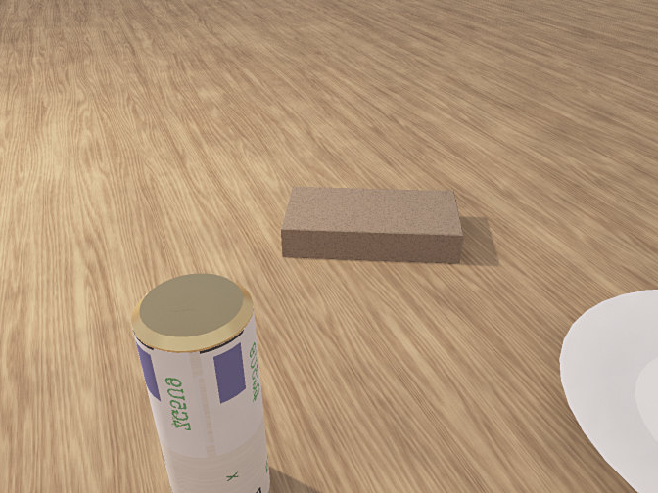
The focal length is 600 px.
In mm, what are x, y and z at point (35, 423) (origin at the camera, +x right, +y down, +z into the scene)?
(-185, 112, 377)

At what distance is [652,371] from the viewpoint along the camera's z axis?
0.41 m

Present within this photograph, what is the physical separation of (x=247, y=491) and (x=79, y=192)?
445 millimetres

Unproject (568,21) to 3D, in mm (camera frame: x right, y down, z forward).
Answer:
(515, -485, 1291)

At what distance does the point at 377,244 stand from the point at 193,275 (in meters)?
0.26

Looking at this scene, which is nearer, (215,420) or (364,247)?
(215,420)

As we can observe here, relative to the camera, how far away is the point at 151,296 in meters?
0.27

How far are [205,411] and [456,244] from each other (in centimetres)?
30.6

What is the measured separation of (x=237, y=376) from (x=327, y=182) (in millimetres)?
415

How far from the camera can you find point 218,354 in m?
0.25

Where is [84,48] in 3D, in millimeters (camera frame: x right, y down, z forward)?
(-465, -378, 1136)

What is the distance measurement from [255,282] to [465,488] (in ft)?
0.79

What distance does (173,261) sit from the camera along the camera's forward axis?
0.53 m

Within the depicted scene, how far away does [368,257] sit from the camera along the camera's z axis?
1.723 feet

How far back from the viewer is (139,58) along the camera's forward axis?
3.532ft

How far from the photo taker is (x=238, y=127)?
31.19 inches

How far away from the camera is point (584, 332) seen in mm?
420

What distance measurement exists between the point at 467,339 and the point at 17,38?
45.90 inches

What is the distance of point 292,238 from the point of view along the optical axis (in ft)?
1.71
